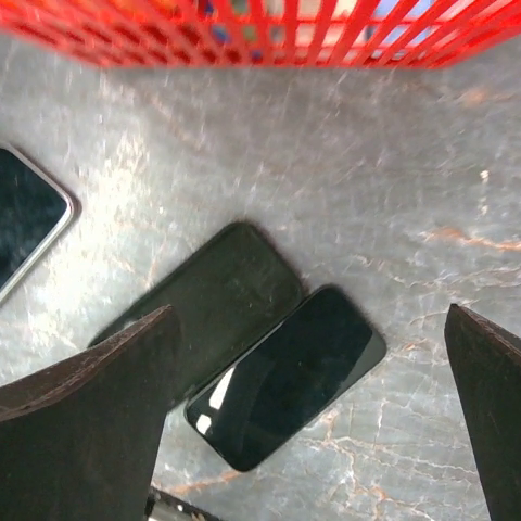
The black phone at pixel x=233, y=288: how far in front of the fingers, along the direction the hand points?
118 mm.
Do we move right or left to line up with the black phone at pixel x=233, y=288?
Left.
